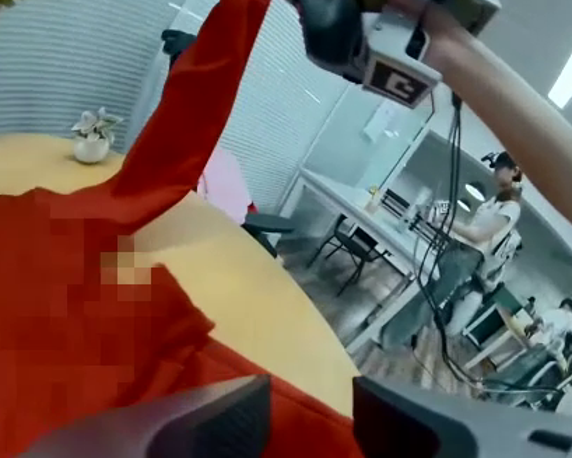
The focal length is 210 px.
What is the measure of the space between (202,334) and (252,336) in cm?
4.9

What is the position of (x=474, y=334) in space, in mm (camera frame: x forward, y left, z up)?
(2022, -2671, -1391)

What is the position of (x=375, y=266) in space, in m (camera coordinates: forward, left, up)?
(2.596, -1.184, -0.478)

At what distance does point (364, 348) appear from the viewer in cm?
126.6

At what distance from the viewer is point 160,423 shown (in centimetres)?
4.4

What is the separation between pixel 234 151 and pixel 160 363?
1181 millimetres

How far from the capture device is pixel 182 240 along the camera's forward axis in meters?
0.257

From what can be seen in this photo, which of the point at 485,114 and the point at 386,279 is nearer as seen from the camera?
the point at 485,114

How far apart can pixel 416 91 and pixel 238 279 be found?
0.846ft

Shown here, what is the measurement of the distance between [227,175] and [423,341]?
221.1cm

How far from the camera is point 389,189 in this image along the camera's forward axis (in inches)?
124.49

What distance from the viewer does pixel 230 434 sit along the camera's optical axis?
57 millimetres

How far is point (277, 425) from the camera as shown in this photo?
0.113 meters

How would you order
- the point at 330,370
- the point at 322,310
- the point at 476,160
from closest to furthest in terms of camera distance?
the point at 330,370 → the point at 322,310 → the point at 476,160

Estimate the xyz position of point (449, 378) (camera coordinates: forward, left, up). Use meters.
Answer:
(1.272, -1.504, -1.342)

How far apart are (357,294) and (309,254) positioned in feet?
1.984

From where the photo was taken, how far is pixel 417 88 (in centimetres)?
14.5

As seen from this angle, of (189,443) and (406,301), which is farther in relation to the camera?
(406,301)

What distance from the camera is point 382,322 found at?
0.997 m

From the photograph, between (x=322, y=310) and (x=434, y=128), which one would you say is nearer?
(x=322, y=310)

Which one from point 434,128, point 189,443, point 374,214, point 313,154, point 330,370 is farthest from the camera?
point 434,128

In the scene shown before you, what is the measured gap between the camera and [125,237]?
0.212 m

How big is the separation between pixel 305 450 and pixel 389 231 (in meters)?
1.067
